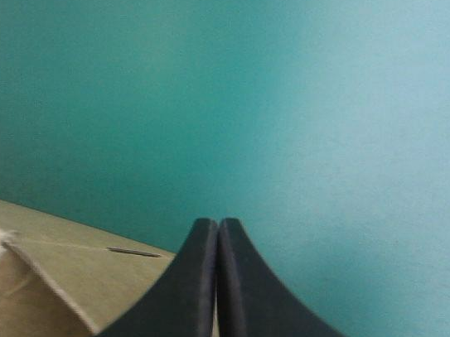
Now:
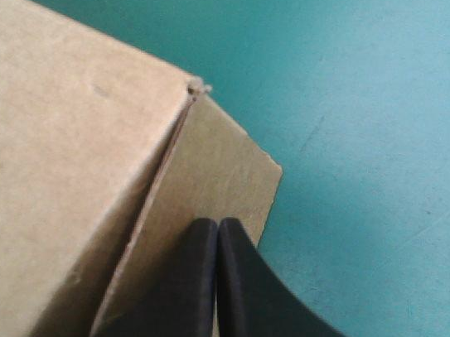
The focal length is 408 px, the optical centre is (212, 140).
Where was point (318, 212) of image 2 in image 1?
hidden
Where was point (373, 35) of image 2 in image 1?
[255, 132]
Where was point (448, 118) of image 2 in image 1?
[327, 191]
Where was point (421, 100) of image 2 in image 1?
[303, 180]
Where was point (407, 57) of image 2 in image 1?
[285, 146]
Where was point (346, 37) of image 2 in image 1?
[236, 137]
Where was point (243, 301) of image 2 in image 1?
on the gripper
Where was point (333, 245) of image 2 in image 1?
hidden
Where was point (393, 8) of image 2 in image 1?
[266, 109]
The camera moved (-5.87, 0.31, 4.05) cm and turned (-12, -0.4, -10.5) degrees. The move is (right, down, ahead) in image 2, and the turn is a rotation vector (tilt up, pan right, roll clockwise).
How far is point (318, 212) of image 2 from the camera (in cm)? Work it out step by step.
Match in image 1: hidden, so can't triangulate
Depth ≈ 25.2 cm
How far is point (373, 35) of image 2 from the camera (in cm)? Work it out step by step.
Match in image 1: (255, 132)
Lens distortion: small
With the camera's turn undone = (255, 132) rotated by (12, 0.4, 10.5) degrees = (268, 54)
Parallax in x = 268 − 373 = -105 px
Pixels from centre = 268 − 212 = 56 px
Depth = (focal length × move right − pixels from centre × move ahead) ÷ parallax = (408 × (-5.87) − 56 × 4.05) ÷ (-105) = (-2394.96 − 226.8) ÷ (-105) = -2621.76 ÷ (-105) = 25.0 cm
